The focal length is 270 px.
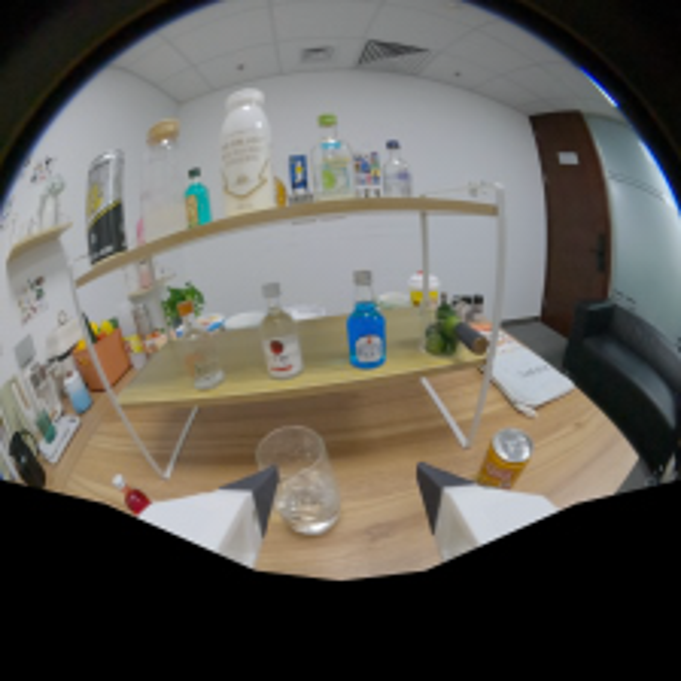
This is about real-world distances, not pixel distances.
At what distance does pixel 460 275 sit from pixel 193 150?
2.547 meters

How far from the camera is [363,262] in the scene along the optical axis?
201.8 centimetres

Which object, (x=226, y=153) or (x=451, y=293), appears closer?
(x=226, y=153)

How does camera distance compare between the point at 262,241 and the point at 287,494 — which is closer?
the point at 287,494

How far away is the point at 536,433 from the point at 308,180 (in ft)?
6.601

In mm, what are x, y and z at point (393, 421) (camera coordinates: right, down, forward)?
(88, 131, 425)

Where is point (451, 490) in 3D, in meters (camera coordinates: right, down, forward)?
(0.044, 0.059, 0.086)

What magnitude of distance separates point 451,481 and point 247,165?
266 millimetres

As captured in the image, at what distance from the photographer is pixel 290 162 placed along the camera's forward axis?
5.243 feet

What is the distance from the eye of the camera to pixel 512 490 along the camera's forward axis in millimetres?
256

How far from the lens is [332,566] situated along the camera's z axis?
208 mm

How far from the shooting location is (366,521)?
0.864 ft

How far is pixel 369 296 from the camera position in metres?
0.260

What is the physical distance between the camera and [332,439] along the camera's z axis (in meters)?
0.401

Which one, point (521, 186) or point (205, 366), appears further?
point (521, 186)

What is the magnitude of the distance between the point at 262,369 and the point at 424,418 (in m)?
0.277

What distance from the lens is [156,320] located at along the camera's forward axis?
4.464ft

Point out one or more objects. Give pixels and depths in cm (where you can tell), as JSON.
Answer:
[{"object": "small glass", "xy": [205, 363]}, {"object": "black sofa", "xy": [627, 372]}, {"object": "orange can", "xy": [506, 457], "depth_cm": 21.3}, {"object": "large white bottle", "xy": [244, 150], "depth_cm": 17.7}, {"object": "red label", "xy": [278, 338], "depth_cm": 25.3}, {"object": "clear stemless glass", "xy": [296, 478]}]
